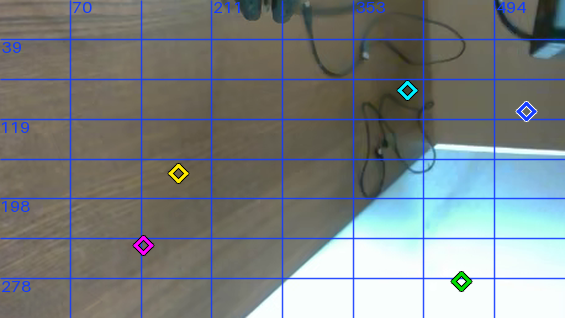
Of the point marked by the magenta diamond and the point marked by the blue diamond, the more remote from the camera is the point marked by the blue diamond.
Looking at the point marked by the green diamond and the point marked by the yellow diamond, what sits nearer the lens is the point marked by the yellow diamond.
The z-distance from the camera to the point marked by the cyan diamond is 89.0 centimeters.
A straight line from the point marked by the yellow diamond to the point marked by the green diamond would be 41.3 centimeters long.
